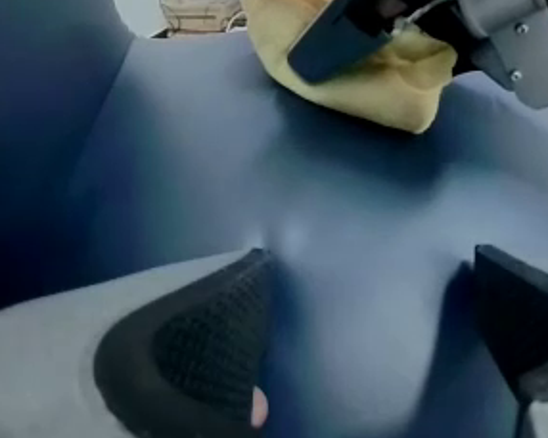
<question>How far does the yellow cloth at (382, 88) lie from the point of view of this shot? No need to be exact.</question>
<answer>approx. 14cm</answer>
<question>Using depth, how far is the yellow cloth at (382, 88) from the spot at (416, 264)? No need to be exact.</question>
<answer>approx. 9cm</answer>
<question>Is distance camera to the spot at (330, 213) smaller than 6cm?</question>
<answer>no</answer>
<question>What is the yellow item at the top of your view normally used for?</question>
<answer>It looks like a cloth, which is normally used for wiping and cleaning surfaces.</answer>
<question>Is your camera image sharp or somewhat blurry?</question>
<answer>The image is somewhat soft and blurry.</answer>
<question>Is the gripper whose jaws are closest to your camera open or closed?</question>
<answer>It is open.</answer>
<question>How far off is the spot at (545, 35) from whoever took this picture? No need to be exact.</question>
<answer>approx. 7cm</answer>
